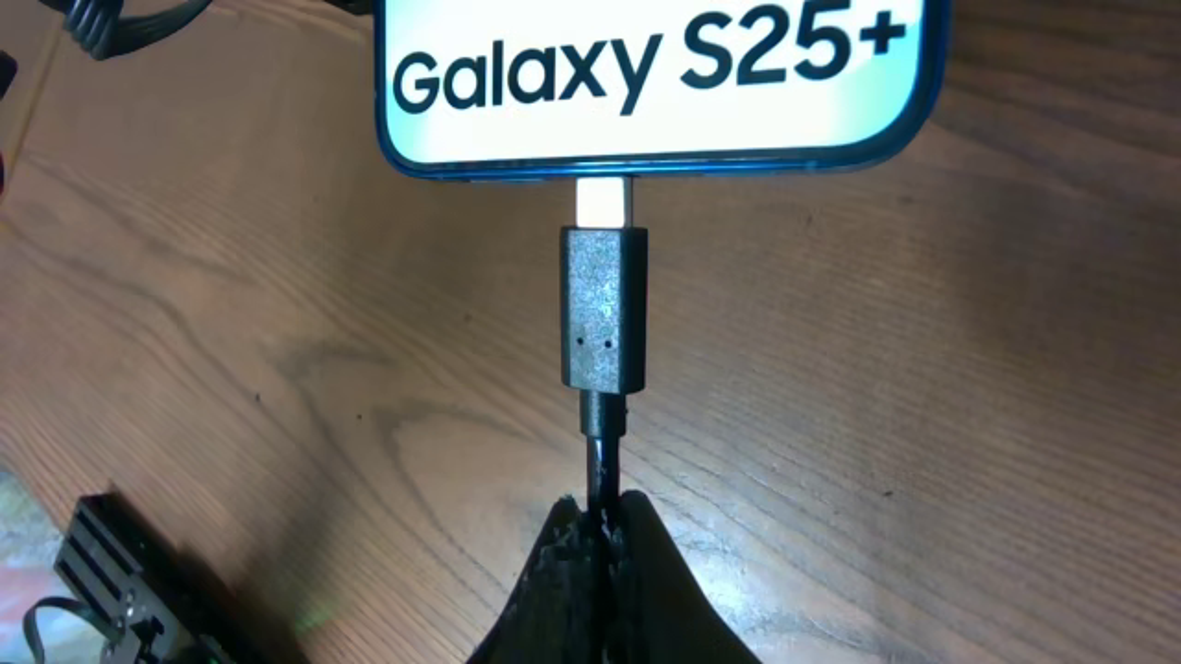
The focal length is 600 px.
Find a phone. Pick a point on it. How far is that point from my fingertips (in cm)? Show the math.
Where the fingertips would meet: at (583, 549), depth ≈ 9.5 cm
Phone: at (539, 89), depth ≈ 8.3 cm
Ahead = object depth − fingertip depth = 8.3 − 9.5 = -1.2 cm
Right of the fingertips ≈ -0.6 cm
Down from the fingertips ≈ -6.8 cm
Total distance = √(ahead² + right² + down²) = √((-1.2)² + (-0.6)² + (-6.8)²) = 6.9 cm
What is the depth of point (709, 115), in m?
0.075
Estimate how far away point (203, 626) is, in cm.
37.2
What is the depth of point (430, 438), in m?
0.337
